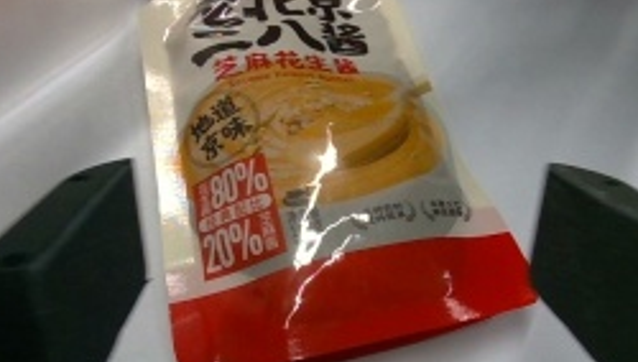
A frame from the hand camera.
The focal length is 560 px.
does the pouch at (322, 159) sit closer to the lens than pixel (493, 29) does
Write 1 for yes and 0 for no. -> 1
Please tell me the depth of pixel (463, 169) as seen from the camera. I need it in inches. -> 6.7
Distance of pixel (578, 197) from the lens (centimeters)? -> 9.3
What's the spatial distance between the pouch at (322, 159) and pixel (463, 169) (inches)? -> 1.9
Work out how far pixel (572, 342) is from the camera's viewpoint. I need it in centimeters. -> 14.4
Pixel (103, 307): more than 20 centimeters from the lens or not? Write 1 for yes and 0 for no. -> 0
